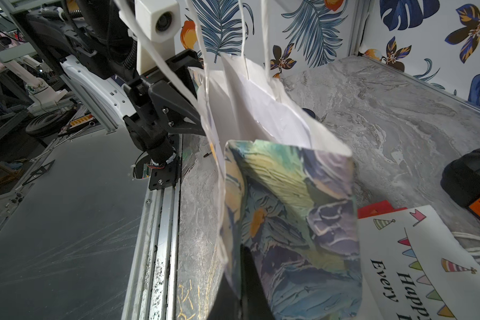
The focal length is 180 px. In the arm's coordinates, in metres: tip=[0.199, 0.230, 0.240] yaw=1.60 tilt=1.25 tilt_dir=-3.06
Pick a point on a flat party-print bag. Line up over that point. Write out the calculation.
Flat party-print bag: pixel (438, 263)
Going straight down, the gripper lands at: (242, 258)
Offset right in the picture ≈ 0.233 m
Offset up in the picture ≈ 0.046 m (measured in the arm's xy plane; from this camera angle, the point appears below the landing spot)
Picture right, in the arm's axes = (cos(yaw), sin(yaw)) = (cos(1.60), sin(1.60)) = (-0.029, 1.000)
Picture up, in the arm's axes = (-sin(yaw), cos(yaw)) = (-1.000, -0.029)
Move = offset right * picture right + offset up * picture up = 0.233 * (-0.029, 1.000) + 0.046 * (-1.000, -0.029) = (-0.053, 0.232) m
Target = tip + move = (0.199, 0.230) + (-0.053, 0.232) = (0.146, 0.462) m
Distance to move = sqrt((-0.053)^2 + 0.232^2) = 0.238 m
Lined up before moving (within 0.02 m)? 0.238 >= 0.02, so no
